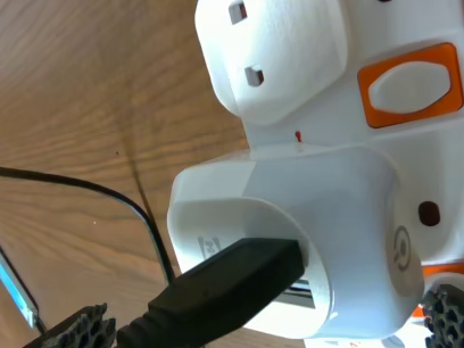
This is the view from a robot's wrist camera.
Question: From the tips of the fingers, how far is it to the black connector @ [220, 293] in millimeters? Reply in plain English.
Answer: Distance from the claw tips to the black connector is estimated at 38mm.

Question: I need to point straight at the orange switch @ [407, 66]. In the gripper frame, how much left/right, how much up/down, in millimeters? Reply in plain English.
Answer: The in-plane displacement from the gripper axis to the orange switch @ [407, 66] amounts to 36mm to the right and 62mm up.

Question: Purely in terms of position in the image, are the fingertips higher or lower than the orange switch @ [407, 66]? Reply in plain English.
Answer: In the image, the fingertips appear lower than the orange switch @ [407, 66].

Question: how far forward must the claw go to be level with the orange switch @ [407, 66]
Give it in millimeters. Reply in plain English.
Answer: The approach depth from the fingertips to the orange switch @ [407, 66] is about 19mm.

